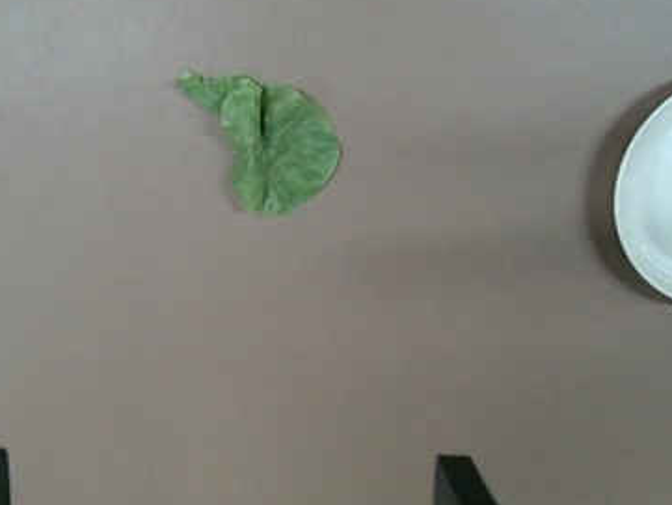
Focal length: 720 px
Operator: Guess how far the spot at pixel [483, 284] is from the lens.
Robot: around 64.8 centimeters
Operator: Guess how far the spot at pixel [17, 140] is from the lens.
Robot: around 58.6 centimeters
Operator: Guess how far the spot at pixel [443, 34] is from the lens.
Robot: around 59.2 centimeters
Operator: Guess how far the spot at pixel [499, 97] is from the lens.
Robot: around 60.8 centimeters
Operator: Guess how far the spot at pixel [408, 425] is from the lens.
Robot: around 67.7 centimeters
